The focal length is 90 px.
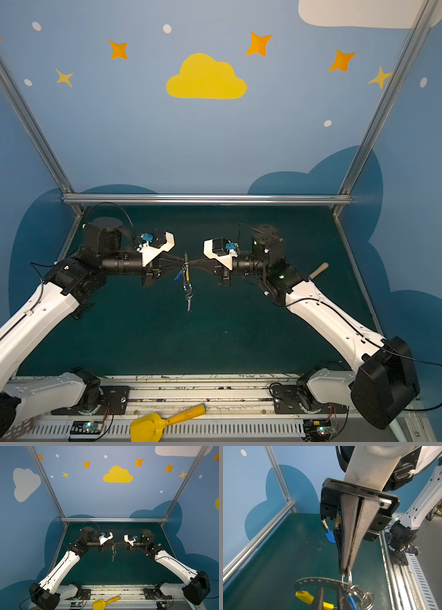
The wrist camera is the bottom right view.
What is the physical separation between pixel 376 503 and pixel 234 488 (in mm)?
597

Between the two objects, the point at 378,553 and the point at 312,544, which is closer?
the point at 378,553

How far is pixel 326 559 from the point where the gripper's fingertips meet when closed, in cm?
37.7

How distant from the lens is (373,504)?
0.11 m

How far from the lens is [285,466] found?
1.979ft

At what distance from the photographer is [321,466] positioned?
578mm

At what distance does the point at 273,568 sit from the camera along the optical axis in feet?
1.43

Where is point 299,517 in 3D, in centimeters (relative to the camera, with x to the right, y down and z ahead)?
(-26.4, -7.6, 72.4)

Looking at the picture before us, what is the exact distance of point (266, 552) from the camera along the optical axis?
0.50 meters

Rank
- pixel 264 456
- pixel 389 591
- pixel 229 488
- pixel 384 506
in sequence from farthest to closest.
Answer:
pixel 264 456 → pixel 229 488 → pixel 389 591 → pixel 384 506

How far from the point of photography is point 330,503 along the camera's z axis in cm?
12.9

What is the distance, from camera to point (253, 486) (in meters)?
0.49

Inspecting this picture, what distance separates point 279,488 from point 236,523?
0.34m

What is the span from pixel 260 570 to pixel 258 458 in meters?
0.55

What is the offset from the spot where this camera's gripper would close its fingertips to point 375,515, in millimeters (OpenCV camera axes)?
(49, -69, 12)

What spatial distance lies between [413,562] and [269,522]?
2.657ft

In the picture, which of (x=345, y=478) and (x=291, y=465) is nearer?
(x=345, y=478)

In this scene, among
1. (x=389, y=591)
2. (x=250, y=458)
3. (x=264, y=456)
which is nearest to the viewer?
(x=389, y=591)

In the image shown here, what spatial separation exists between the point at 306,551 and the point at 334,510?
41.5cm

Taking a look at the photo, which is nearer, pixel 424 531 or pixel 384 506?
pixel 384 506

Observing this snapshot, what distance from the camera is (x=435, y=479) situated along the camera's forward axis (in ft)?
1.01

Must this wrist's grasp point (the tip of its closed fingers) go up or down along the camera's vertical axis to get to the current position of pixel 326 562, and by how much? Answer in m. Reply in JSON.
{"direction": "down", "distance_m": 0.104}

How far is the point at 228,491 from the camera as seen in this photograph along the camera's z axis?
0.40 metres

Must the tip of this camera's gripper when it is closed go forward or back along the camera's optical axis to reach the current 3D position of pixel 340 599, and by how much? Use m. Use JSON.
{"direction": "back", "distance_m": 0.021}

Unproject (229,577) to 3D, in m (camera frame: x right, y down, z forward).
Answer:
(-0.457, 0.204, 0.380)

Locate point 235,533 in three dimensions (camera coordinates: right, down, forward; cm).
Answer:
(-46.6, 2.5, 42.6)

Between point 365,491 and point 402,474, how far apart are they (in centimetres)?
11.9
